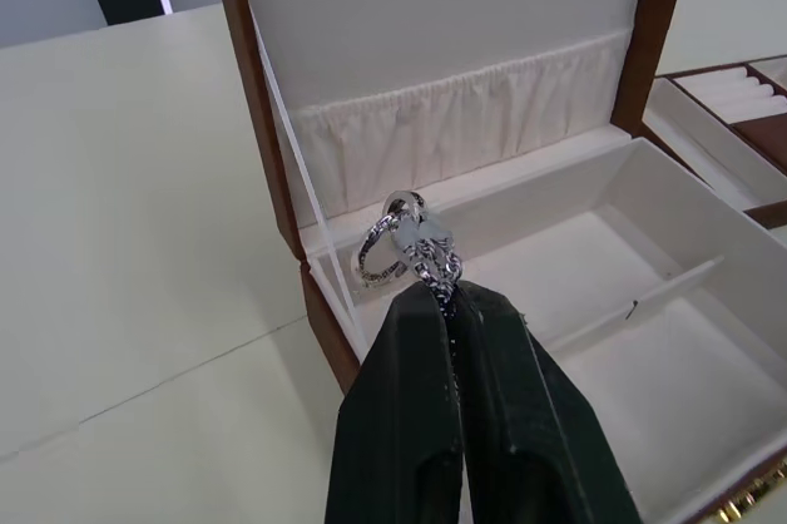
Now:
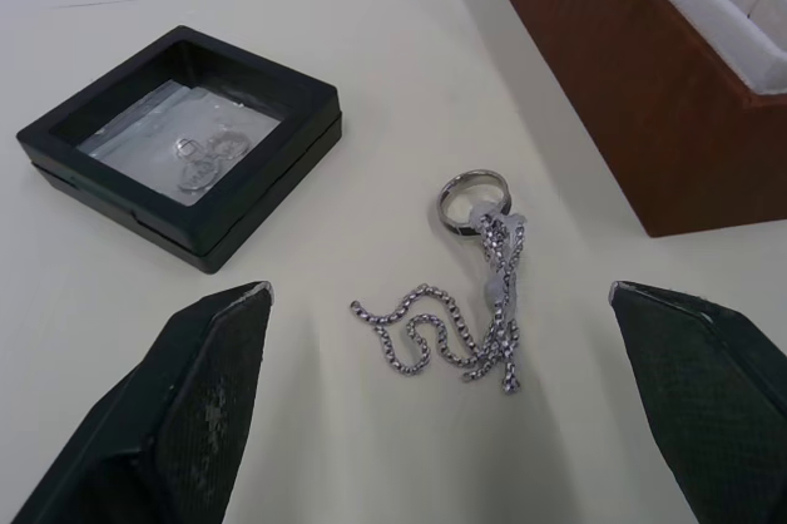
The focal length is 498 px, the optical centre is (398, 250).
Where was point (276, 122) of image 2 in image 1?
out of view
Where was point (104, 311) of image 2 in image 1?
out of view
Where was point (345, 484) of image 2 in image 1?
out of view
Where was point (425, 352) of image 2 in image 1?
out of view
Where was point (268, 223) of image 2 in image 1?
out of view
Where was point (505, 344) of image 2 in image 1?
out of view
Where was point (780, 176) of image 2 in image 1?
out of view
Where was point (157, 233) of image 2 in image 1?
out of view
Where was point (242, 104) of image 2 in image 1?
out of view
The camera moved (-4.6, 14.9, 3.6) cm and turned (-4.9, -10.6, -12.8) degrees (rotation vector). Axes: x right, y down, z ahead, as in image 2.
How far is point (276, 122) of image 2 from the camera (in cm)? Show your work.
Match in image 1: out of view, so can't triangulate
Depth by eye: about 17.2 cm
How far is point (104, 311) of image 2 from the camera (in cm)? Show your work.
Match in image 1: out of view, so can't triangulate
Depth by eye: about 13.6 cm
